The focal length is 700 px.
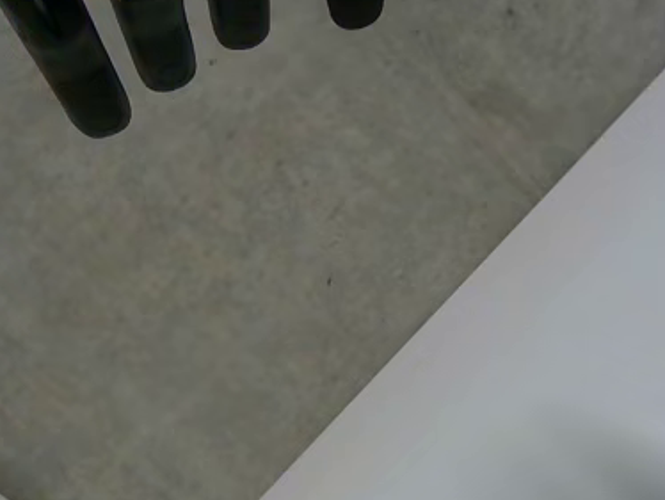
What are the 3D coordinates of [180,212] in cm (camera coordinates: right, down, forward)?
(-14.0, -3.4, 66.1)

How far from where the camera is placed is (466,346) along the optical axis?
56.8 cm

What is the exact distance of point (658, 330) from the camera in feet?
1.232

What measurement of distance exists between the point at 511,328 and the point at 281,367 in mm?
254

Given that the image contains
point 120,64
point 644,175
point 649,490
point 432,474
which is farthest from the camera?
point 120,64

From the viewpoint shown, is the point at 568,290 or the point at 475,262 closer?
the point at 568,290

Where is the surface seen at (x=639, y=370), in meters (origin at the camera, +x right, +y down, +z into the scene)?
(0.165, 0.065, 0.363)

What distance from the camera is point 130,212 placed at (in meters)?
0.656

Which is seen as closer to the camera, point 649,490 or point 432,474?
point 649,490

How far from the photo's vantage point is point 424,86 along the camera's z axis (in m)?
0.674

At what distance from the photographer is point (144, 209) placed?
2.156 feet

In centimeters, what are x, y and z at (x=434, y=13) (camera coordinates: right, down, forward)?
(9.7, -22.3, 66.8)

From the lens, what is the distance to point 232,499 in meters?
0.696

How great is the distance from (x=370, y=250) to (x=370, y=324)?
7.5 cm

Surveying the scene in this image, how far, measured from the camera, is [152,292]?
0.666m

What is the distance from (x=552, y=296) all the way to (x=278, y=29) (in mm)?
347

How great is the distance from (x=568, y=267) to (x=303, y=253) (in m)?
0.258

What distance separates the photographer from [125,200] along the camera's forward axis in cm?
65.4

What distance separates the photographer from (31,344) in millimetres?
659

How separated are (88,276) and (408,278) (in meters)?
0.303

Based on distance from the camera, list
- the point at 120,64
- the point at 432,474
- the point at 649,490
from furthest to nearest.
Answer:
the point at 120,64, the point at 432,474, the point at 649,490

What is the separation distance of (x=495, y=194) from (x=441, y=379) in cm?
22.2
